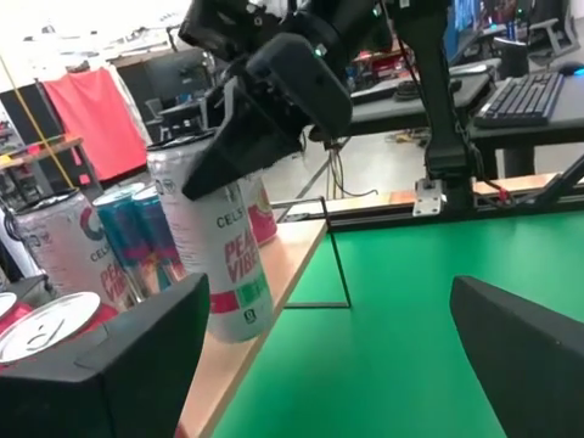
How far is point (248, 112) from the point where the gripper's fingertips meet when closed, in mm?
166

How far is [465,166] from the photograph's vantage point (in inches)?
26.60

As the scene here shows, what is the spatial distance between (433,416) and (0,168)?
3.875 m

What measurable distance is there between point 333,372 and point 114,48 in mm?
5706

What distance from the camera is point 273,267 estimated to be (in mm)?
453

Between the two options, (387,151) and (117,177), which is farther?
(117,177)

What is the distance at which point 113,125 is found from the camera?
16.152 ft

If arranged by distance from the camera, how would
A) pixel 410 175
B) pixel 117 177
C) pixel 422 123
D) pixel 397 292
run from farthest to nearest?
pixel 117 177 → pixel 410 175 → pixel 422 123 → pixel 397 292

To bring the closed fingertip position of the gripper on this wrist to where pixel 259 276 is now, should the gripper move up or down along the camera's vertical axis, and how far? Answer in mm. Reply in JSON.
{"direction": "down", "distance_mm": 25}

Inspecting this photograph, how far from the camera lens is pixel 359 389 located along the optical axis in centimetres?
44.6

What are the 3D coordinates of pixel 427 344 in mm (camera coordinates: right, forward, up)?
(166, 478, -154)

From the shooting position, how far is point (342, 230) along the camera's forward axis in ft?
2.685

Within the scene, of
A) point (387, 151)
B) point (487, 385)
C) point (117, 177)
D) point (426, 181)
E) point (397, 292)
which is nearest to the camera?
point (487, 385)

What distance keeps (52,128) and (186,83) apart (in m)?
1.614

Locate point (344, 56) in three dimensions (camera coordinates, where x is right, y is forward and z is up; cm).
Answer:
(4.0, 29.6, 12.2)

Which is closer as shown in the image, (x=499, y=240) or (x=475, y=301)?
(x=475, y=301)

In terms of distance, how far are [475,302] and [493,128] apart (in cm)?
99.0

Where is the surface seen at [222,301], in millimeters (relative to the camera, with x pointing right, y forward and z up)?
(-52, 296, -62)

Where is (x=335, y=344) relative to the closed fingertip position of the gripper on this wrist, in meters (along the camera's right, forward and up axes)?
(0.046, 0.414, -0.148)

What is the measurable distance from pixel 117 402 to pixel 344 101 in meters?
0.190

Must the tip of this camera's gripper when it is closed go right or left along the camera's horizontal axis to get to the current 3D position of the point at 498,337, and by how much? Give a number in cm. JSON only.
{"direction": "right", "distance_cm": 3.4}

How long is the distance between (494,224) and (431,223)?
111 millimetres

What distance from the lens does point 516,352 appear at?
0.259ft

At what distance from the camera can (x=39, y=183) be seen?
359.2 cm

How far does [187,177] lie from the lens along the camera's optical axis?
0.255m

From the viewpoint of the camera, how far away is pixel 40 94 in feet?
14.090

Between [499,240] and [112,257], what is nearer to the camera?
[112,257]
